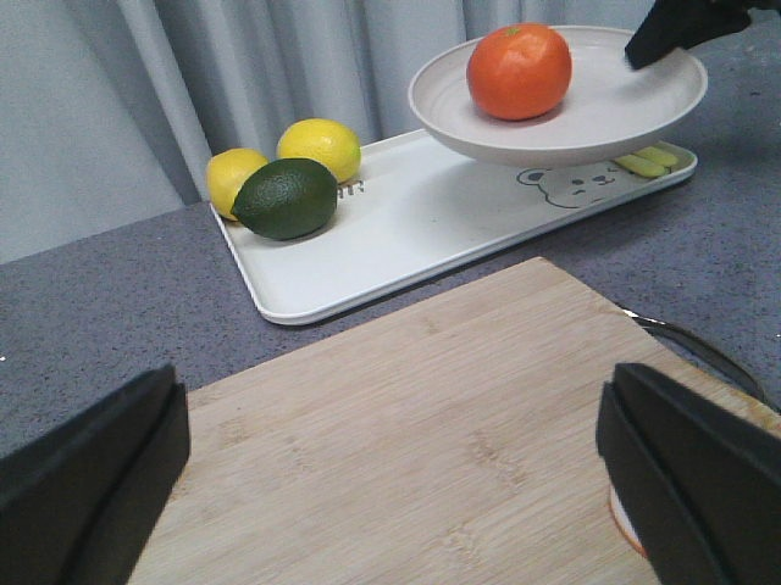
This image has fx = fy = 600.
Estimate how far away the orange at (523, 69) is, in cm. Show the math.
Actual span ≈ 7.0 cm
Opposite edges: (467, 84), (570, 58)
Span in pixels = √((570 - 467)² + (84 - 58)²) = 106 px
Depth = focal length × actual span / span in pixels = 600 × 7.0 / 106 = 39.6 cm
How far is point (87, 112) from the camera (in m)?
0.538
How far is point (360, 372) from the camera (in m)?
0.326
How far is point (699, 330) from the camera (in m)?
0.332
